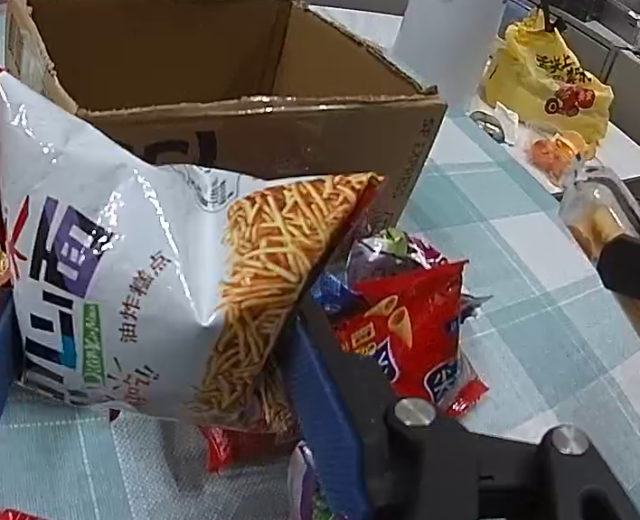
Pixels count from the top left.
Prompt: Need to know the nearer one: the surface at (376, 275) or the surface at (568, 285). Tell me briefly.
Response: It's the surface at (376, 275).

Prompt: which one closer to camera, the surface at (293, 141) or the surface at (6, 97)? Tell me briefly.
Response: The surface at (6, 97) is closest.

Prompt: Which of these is closer to the viewer: the surface at (170, 508) or the surface at (366, 277)? Tell me briefly.
Response: Looks like the surface at (170, 508).

Prompt: The surface at (6, 97) from the surface at (568, 285), distance in centimetres? Tell me briefly.
Response: 40.2 cm

Prompt: The surface at (293, 141) and the surface at (376, 275): distance in centimetres? Tell me briefly.
Response: I'd say 7.9 cm.

Prompt: Compute the depth of the surface at (285, 23) in camera coordinates. (in centimetres) Tell me briefly.
Response: The depth is 38.6 cm.

